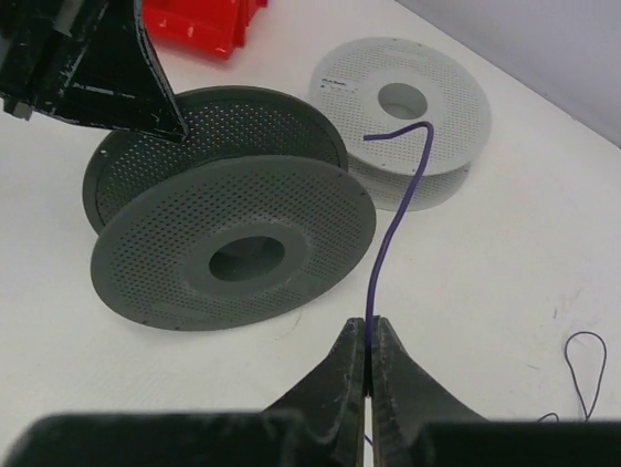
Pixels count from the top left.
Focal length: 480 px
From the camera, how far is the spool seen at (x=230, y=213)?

28.4 cm.

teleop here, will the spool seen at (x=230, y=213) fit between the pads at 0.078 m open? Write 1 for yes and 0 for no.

0

